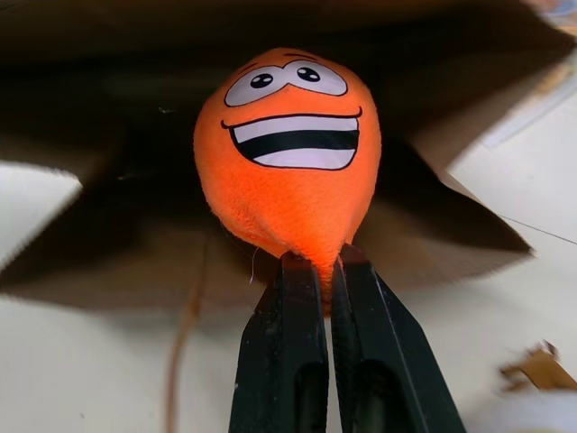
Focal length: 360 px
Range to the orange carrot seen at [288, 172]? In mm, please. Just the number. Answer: 100
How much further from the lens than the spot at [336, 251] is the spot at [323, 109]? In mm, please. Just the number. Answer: 21
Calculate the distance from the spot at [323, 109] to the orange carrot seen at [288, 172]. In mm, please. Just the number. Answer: 27
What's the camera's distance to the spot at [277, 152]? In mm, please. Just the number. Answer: 103
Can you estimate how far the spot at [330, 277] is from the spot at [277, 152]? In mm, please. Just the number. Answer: 40
